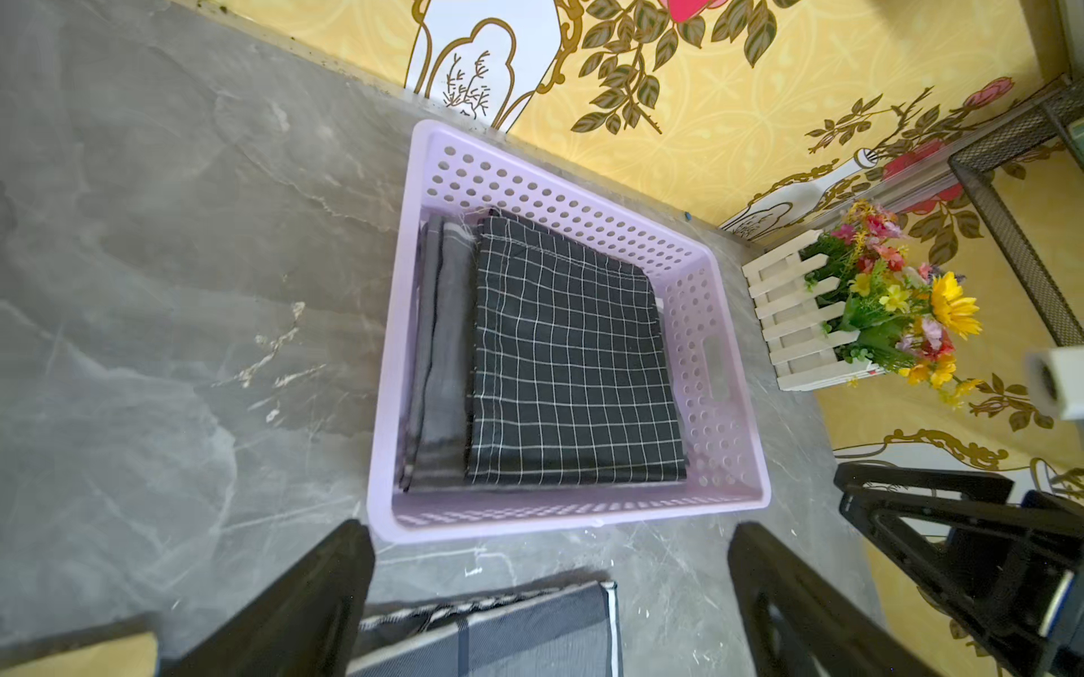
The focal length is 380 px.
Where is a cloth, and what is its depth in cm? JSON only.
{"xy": [573, 398], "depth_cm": 31.7}
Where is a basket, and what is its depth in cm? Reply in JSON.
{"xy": [464, 177], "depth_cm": 31.2}
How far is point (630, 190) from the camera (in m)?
0.570
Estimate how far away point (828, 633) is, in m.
0.062
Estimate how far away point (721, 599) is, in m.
0.379
